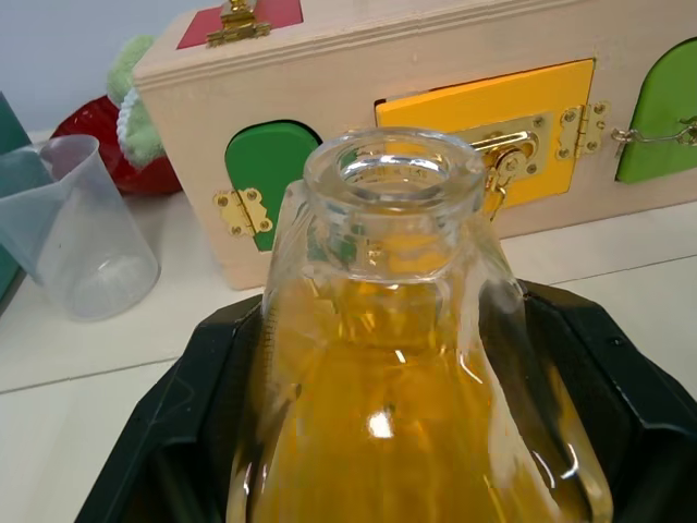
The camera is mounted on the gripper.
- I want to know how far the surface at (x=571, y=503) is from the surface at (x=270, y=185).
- My estimate is 18.0 cm.
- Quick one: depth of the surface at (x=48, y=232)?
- Somewhere near 22.5 cm.
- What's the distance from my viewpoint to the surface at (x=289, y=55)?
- Around 17.6 cm.
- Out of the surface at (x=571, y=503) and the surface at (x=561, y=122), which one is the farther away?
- It's the surface at (x=561, y=122).
